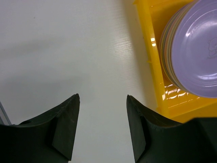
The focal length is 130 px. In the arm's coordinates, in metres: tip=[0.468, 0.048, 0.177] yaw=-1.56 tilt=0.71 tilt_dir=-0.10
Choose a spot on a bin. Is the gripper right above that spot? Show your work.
Bin: at (149, 51)
Spot straight below the gripper: (100, 78)
Offset right in the picture ≈ 0.096 m
Offset up in the picture ≈ 0.058 m
Picture right, in the arm's axes = (cos(yaw), sin(yaw)) = (cos(-1.56), sin(-1.56)) = (0.011, -1.000)
Picture up, in the arm's axes = (-sin(yaw), cos(yaw)) = (1.000, 0.011)
Move = offset right * picture right + offset up * picture up = 0.096 * (0.011, -1.000) + 0.058 * (1.000, 0.011) = (0.059, -0.095) m
New position = tip + move = (0.468, 0.048) + (0.059, -0.095) = (0.527, -0.047) m
Distance to move = sqrt(0.059^2 + (-0.095)^2) = 0.112 m
Lined up (within 0.02 m)? 0.112 >= 0.02, so no
